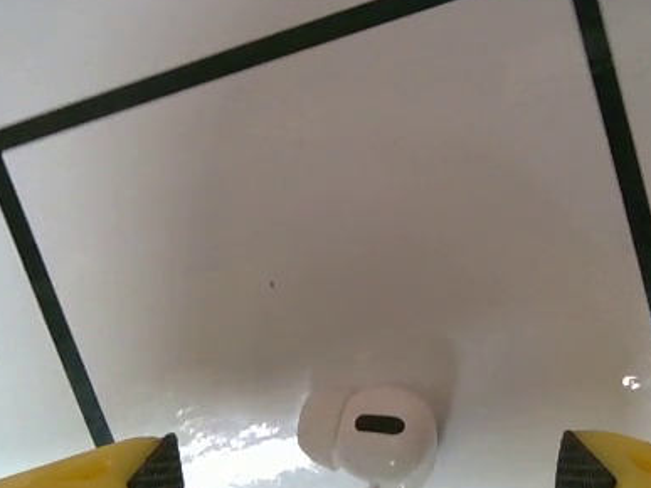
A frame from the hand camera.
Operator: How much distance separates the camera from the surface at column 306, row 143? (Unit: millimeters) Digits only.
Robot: 107
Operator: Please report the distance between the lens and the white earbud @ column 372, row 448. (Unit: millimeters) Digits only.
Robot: 110
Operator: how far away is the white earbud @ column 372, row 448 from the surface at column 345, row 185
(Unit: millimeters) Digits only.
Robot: 43
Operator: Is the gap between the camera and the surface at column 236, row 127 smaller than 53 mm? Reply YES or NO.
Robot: NO.
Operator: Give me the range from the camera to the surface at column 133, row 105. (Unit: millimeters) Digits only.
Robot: 109
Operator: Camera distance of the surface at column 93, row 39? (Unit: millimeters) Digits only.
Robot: 108
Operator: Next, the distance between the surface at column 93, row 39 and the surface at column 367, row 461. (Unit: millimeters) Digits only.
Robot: 82
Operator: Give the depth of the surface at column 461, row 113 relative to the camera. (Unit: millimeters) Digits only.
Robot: 103
